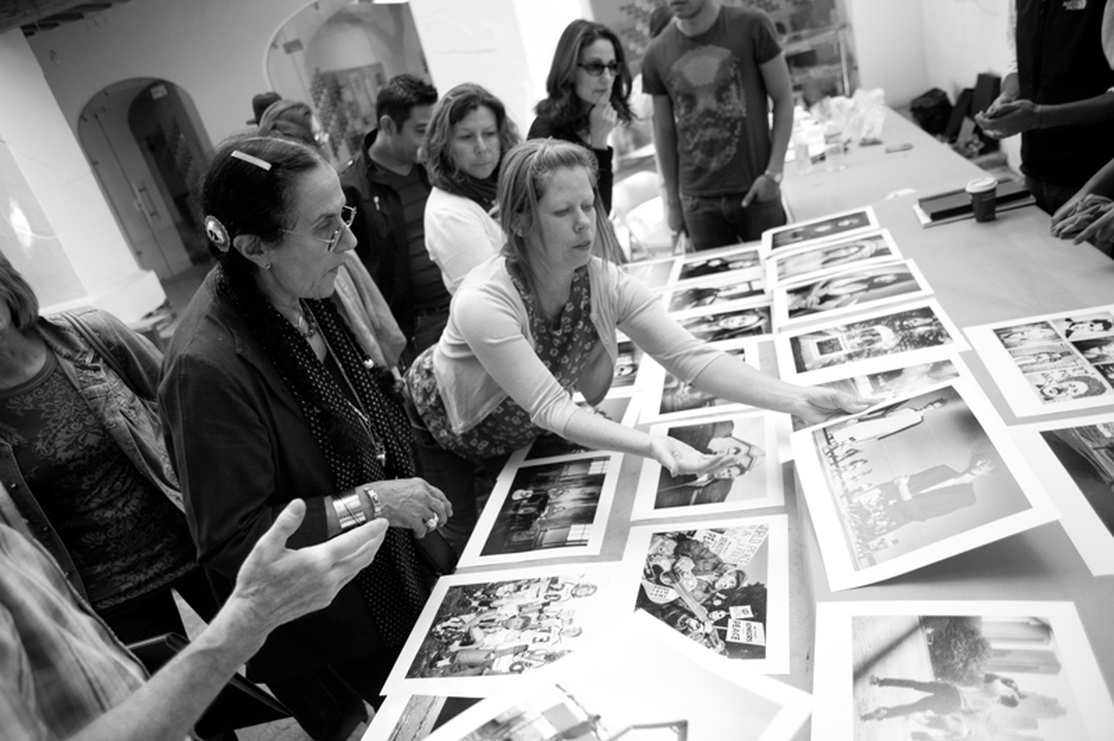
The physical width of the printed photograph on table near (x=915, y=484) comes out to 0.30 m.
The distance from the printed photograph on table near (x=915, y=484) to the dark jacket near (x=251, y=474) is 0.95 m.
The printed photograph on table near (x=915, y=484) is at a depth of 1.32 m.
